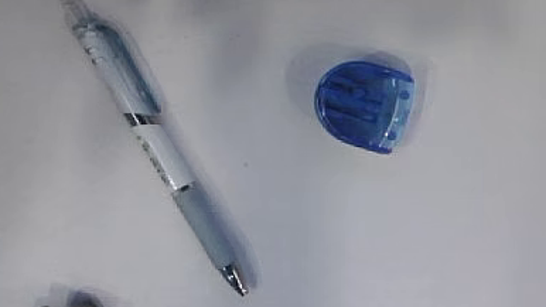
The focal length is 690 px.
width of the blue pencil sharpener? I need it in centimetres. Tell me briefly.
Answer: About 4.2 centimetres.
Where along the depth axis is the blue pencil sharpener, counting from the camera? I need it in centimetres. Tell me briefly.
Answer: 29.7 centimetres from the camera.
